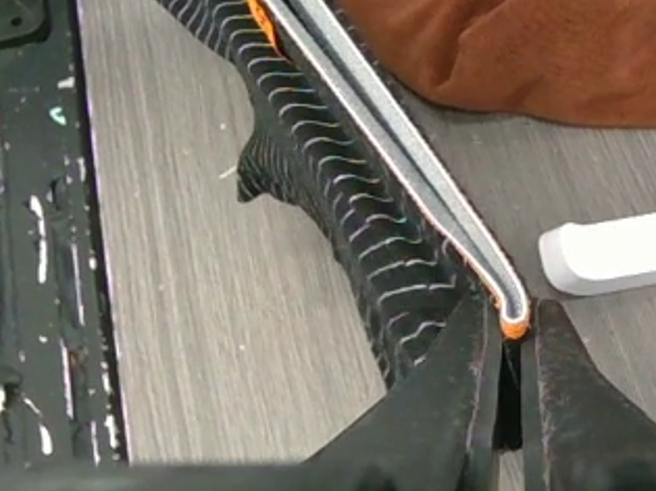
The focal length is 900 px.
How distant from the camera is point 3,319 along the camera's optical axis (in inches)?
18.85

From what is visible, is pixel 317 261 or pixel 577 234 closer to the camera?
pixel 577 234

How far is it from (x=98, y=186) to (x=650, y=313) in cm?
29.0

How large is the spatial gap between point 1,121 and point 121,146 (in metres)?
0.070

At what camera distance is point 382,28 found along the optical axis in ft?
1.586

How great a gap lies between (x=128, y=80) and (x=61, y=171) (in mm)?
63

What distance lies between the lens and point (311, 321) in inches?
17.53

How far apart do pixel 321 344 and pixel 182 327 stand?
0.224 feet

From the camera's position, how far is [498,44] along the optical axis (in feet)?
1.415

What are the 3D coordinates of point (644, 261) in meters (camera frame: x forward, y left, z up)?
(0.400, -0.147, -0.008)

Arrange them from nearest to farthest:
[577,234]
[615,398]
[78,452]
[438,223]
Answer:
[615,398], [438,223], [577,234], [78,452]

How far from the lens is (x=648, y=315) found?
409 mm

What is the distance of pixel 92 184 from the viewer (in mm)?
507

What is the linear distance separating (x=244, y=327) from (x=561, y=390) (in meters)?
0.361

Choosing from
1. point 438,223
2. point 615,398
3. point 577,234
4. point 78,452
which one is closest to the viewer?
point 615,398

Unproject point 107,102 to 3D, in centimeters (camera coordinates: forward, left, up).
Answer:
(52.3, 11.5, 7.8)

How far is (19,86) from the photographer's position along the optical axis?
53.8 cm

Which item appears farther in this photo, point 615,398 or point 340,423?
point 340,423

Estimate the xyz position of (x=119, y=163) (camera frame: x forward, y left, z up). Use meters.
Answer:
(0.505, 0.105, 0.044)

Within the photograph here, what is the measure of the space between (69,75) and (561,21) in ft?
0.900

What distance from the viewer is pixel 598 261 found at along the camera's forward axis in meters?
0.403

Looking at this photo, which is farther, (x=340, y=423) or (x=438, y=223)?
(x=340, y=423)

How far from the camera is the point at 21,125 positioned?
1.724ft
